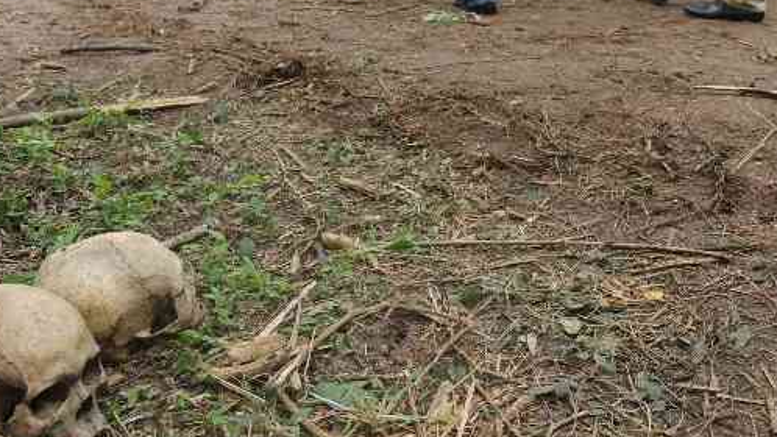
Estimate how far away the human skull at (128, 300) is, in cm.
206.1
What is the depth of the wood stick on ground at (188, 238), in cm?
259.2
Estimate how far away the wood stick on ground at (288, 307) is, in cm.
224.8
